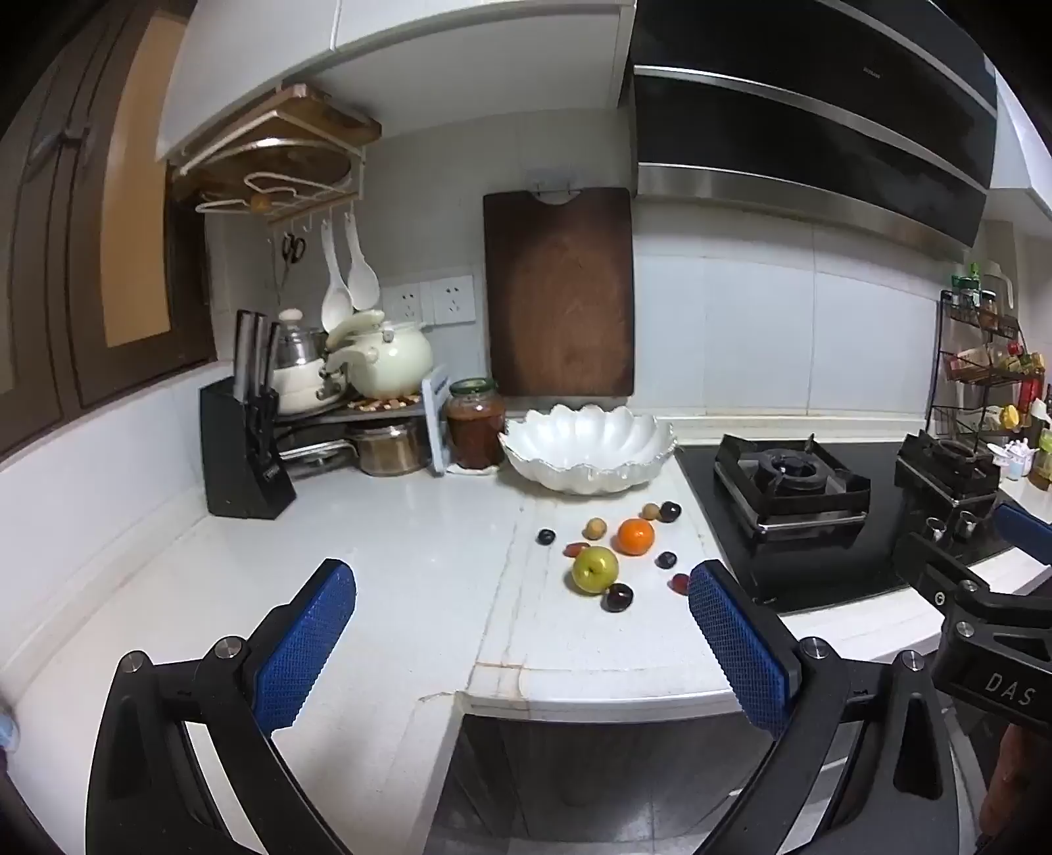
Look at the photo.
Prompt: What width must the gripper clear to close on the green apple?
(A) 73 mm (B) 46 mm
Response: (B)

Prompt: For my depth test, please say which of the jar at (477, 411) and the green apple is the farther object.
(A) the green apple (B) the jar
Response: (B)

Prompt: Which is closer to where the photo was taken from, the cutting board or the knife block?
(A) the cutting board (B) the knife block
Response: (B)

